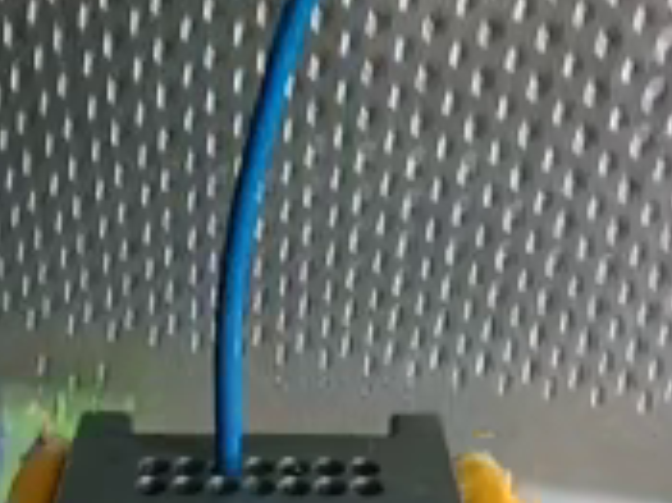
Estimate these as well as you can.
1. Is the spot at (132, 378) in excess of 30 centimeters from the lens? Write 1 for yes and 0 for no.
1
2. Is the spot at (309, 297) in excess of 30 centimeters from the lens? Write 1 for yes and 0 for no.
1
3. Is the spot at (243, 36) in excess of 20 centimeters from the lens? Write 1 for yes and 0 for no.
1
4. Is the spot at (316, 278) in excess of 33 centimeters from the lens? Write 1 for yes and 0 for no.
1
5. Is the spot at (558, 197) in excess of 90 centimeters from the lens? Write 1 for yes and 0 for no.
0
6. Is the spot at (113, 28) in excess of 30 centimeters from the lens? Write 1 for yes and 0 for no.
1
